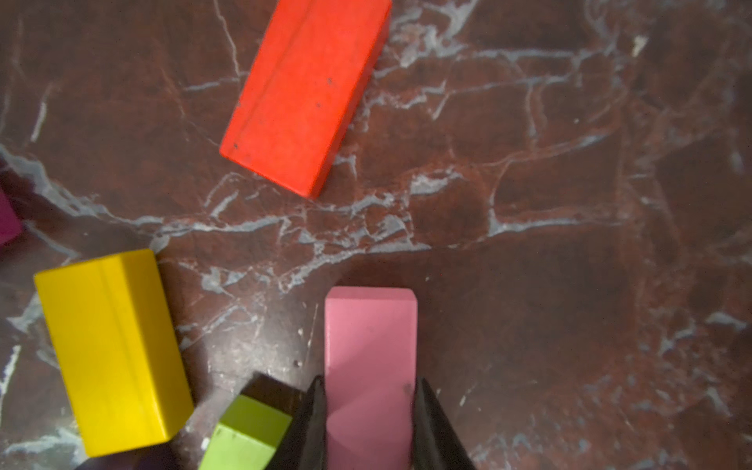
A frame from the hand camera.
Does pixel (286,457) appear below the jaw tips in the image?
Yes.
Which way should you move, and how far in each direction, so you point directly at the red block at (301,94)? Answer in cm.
2 cm to the left, 9 cm up.
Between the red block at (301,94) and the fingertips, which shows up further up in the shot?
The red block at (301,94).
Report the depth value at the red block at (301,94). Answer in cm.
8 cm.
